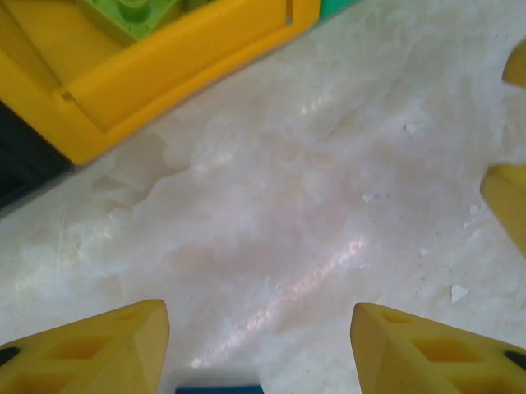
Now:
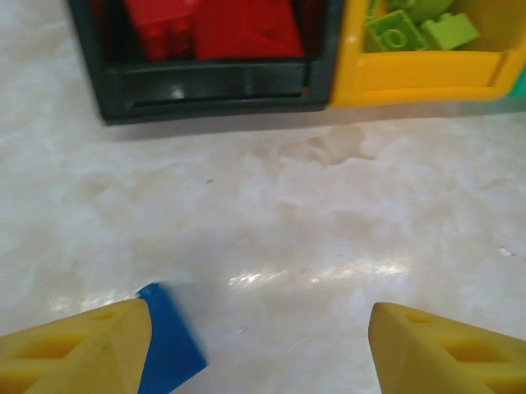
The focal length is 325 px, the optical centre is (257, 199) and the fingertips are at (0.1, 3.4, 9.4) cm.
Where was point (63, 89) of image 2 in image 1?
out of view
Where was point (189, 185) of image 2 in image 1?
out of view
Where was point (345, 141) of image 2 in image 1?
[142, 162]
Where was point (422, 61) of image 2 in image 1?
[167, 45]
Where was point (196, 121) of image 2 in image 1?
out of view
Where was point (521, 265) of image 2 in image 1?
[386, 203]
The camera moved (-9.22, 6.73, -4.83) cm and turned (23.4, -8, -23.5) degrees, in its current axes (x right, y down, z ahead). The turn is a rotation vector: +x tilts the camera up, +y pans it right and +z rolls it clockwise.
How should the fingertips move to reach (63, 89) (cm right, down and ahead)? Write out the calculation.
In image 1: out of view, so can't triangulate
Estimated depth ≈ 18.7 cm
Right of the camera ≈ -11.3 cm
Down from the camera ≈ -6.4 cm
Offset = (right, down, depth) - fingertips = (-11.3, -6.4, 18.7) - (0.1, 3.4, 9.4) = (-11.4, -9.8, 9.3) cm
Between the fingers? no
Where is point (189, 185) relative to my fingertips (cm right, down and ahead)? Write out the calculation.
In image 1: out of view, so can't triangulate
Estimated depth ≈ 18.5 cm
Right of the camera = (x - centre x) * depth / focal length = (189 - 257) * 18.5 / 325 = -3.9 cm
Down from the camera = (y - centre y) * depth / focal length = (185 - 199) * 18.5 / 325 = -0.8 cm
Offset = (right, down, depth) - fingertips = (-3.9, -0.8, 18.5) - (0.1, 3.4, 9.4) = (-4.0, -4.2, 9.1) cm
Between the fingers? no
